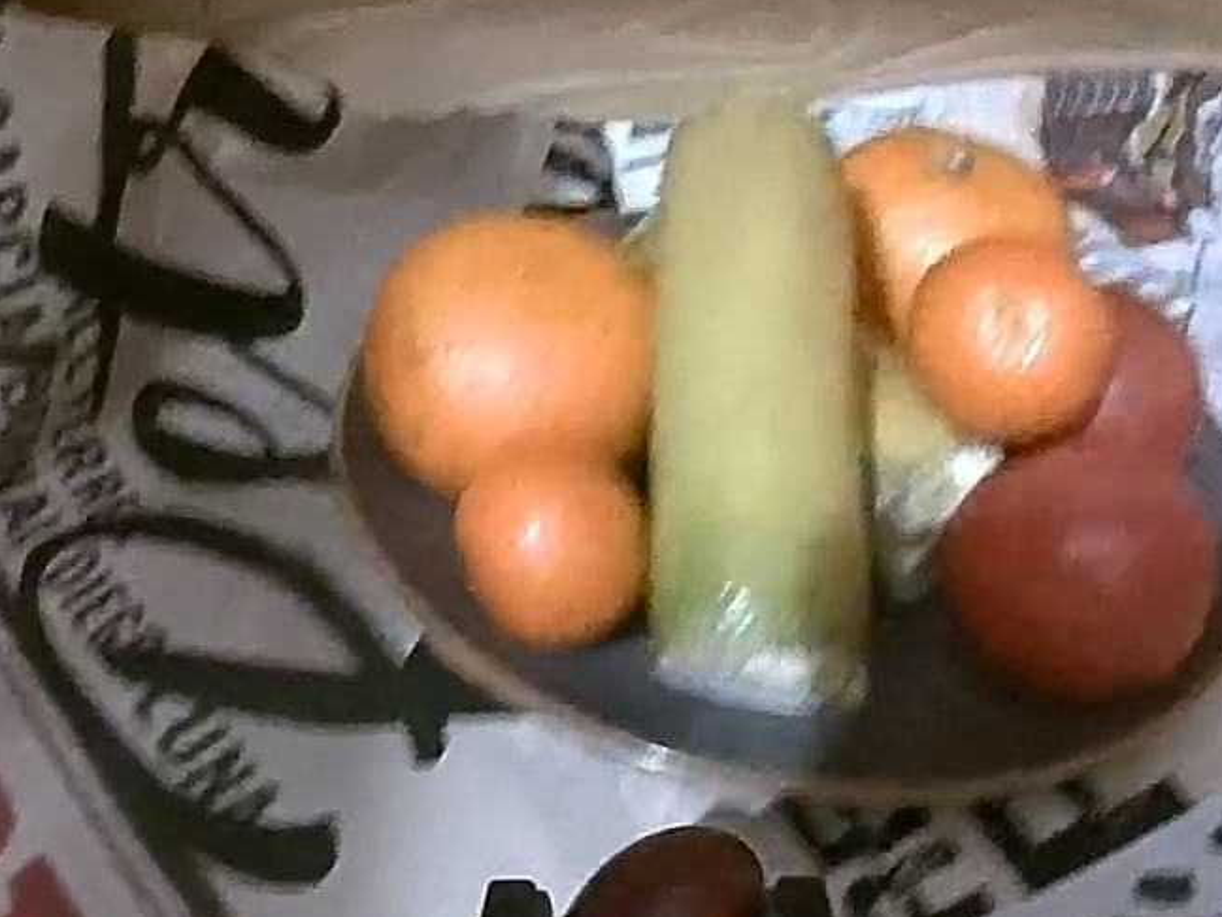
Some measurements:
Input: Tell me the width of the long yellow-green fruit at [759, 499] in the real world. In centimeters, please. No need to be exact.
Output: In reality, the long yellow-green fruit at [759, 499] is 3 cm wide.
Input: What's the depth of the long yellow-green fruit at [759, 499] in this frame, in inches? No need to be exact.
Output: The distance between the lens and the long yellow-green fruit at [759, 499] is 7 in.
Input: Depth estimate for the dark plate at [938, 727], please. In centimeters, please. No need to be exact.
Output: From the lens, the dark plate at [938, 727] is about 18 cm away.
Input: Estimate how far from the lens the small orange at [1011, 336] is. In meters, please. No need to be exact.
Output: The small orange at [1011, 336] has a depth from the camera of 0.18 m.
